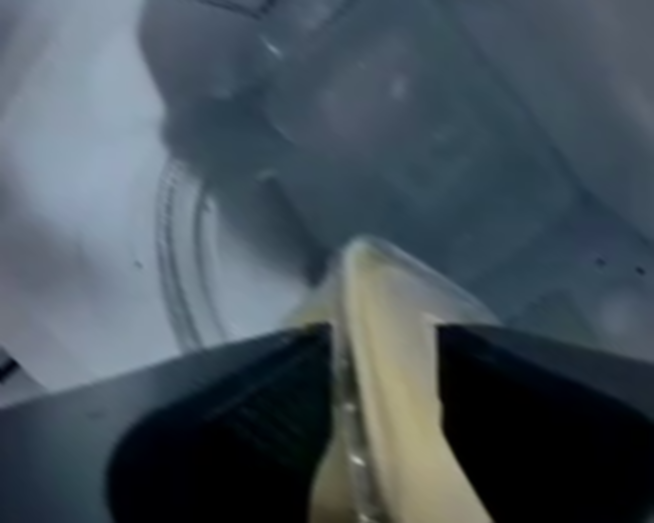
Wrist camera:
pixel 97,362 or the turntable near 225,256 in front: Pixel 97,362
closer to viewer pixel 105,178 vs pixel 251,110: Pixel 105,178
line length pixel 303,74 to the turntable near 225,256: 0.199m
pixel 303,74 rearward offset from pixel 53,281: 0.187m
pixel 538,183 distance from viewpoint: 0.306m
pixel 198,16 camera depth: 0.160m
